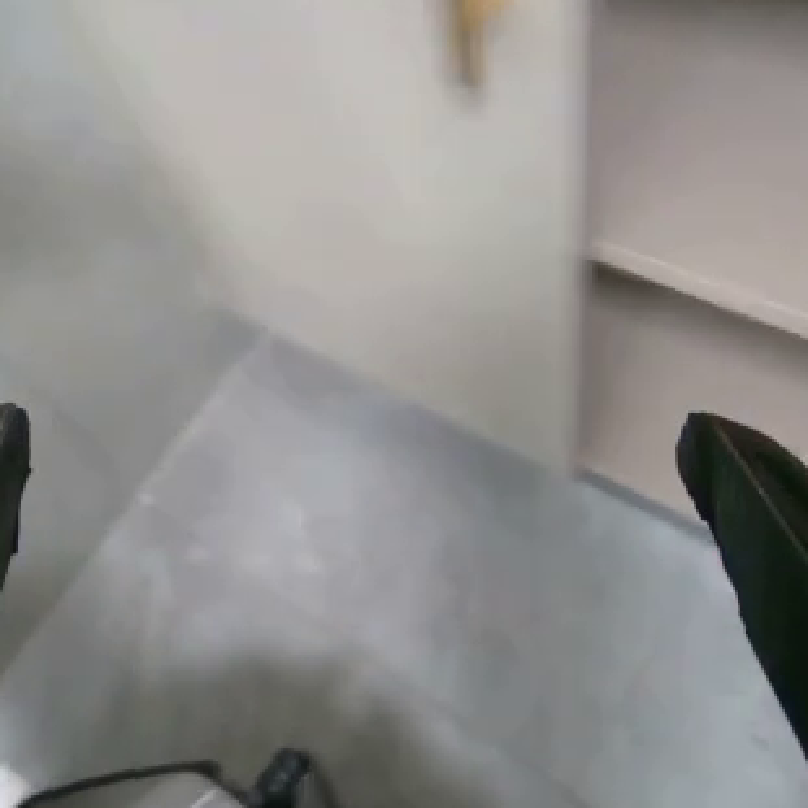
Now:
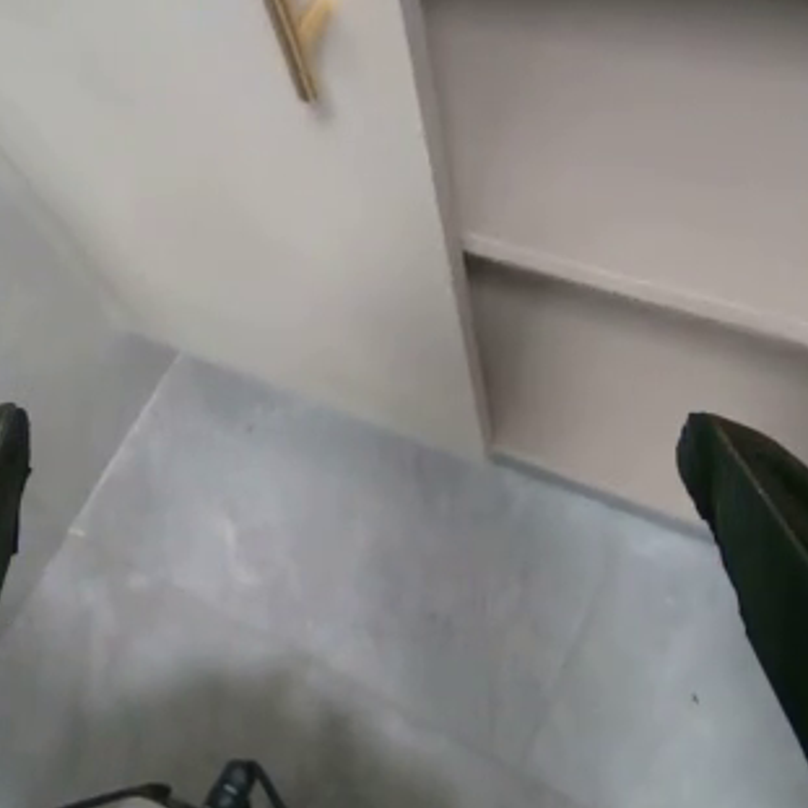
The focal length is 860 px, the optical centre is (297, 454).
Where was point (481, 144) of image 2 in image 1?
[617, 149]
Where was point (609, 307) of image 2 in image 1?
[715, 331]
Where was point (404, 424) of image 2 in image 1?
[489, 428]
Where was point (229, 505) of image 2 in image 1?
[298, 490]
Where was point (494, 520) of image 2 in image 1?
[568, 536]
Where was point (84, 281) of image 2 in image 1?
[181, 252]
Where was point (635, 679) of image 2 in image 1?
[699, 714]
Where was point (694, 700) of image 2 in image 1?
[760, 743]
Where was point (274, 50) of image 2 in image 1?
[431, 33]
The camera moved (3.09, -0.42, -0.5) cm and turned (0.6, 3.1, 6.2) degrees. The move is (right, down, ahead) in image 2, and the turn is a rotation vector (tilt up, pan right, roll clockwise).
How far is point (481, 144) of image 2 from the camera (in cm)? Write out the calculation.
Same point in image 1: (617, 149)
Lens distortion: small
With the camera's turn undone = (617, 149) rotated by (-0.6, -3.1, -6.2) degrees = (531, 135)
Disparity in x = 531 - 481 = 50 px
Pixels from centre = 531 - 297 = 234 px
Depth = (focal length * move right - pixels from centre * move ahead) / disparity = (860 * 3.09 - 234 * (-0.5)) / 50 = (2657.4 - (-117)) / 50 = 2774.4 / 50 = 55.5 cm
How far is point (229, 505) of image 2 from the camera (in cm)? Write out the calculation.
Same point in image 1: (298, 490)
Lens distortion: small
With the camera's turn undone = (298, 490) rotated by (-0.6, -3.1, -6.2) degrees = (256, 501)
Disparity in x = 256 - 229 = 27 px
Pixels from centre = 256 - 297 = -41 px
Depth = (focal length * move right - pixels from centre * move ahead) / disparity = (860 * 3.09 - (-41) * (-0.5)) / 27 = (2657.4 - 20.5) / 27 = 2636.9 / 27 = 97.7 cm
